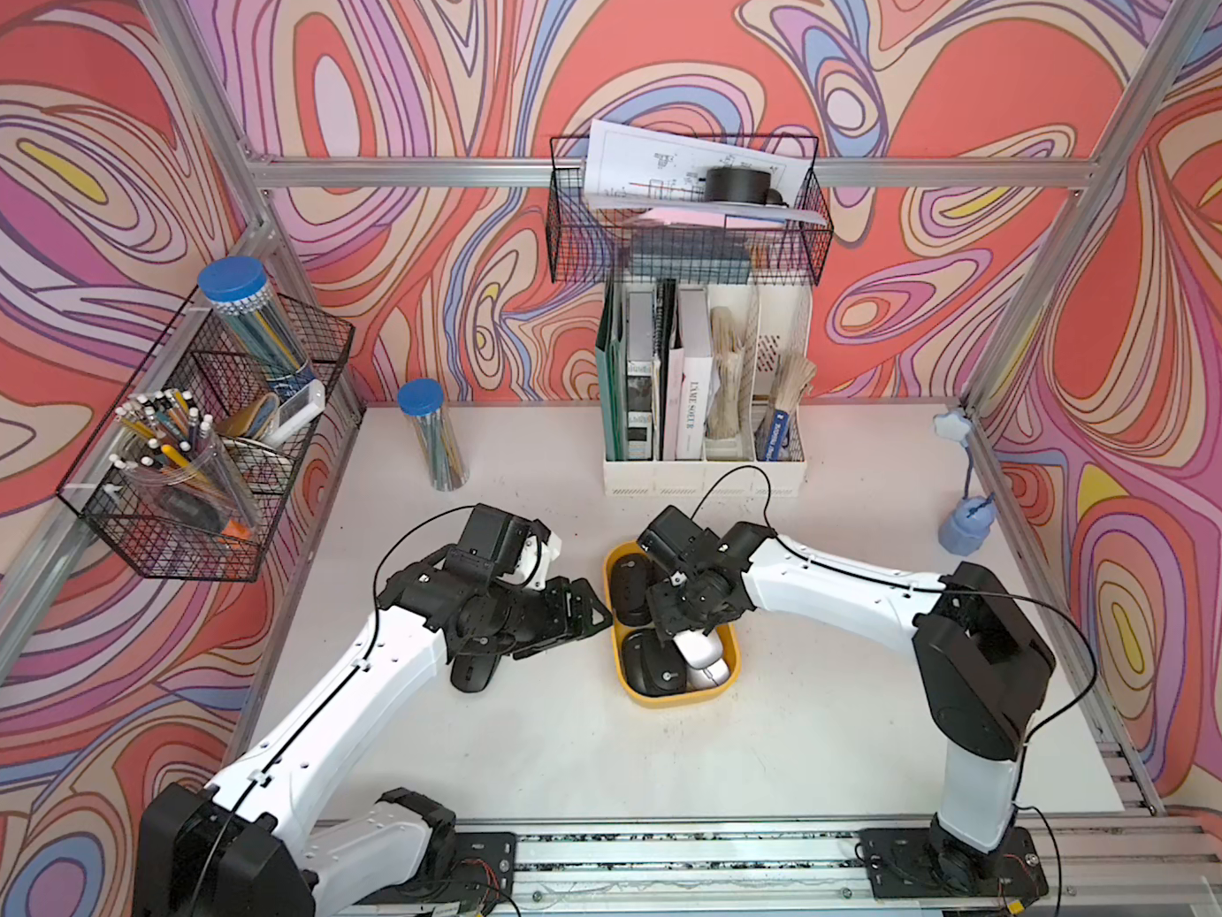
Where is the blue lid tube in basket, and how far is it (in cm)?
(238, 289), 70.6 cm
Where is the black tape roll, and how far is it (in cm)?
(723, 185), 84.0 cm
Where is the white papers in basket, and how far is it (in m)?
(623, 163), 0.869 m
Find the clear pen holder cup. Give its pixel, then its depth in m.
(164, 438), 0.612 m
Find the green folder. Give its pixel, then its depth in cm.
(612, 352), 88.3 cm
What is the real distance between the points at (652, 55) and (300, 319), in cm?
57.1
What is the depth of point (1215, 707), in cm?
75.1
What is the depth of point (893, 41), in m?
0.814
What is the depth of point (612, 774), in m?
0.823
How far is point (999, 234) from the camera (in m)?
1.010
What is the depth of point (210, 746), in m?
0.848
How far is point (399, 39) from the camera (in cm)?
80.8
